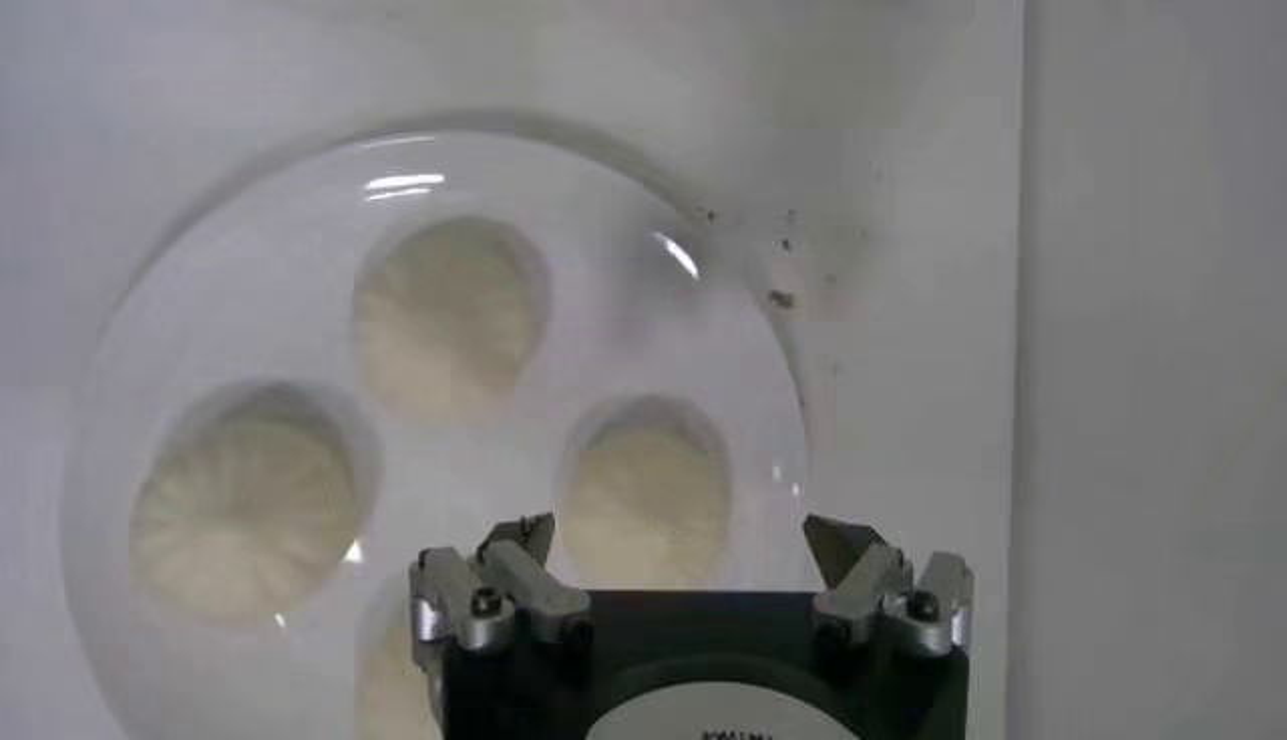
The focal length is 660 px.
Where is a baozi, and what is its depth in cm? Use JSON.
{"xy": [644, 493], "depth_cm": 32.8}
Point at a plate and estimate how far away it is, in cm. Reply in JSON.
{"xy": [242, 260], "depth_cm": 27.8}
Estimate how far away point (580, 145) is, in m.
0.329
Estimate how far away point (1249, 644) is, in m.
0.418
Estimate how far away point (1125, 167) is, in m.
0.405
